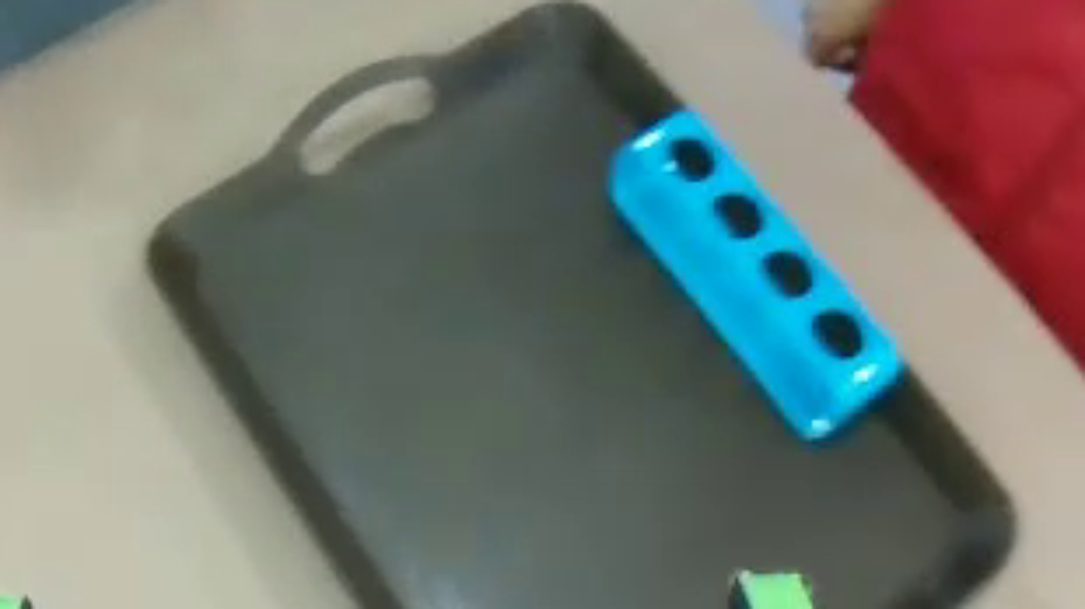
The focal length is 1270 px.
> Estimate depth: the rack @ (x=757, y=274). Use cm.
The rack @ (x=757, y=274) is at a depth of 58 centimeters.
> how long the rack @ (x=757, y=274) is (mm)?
The longest measurement of the rack @ (x=757, y=274) is around 174 millimeters.
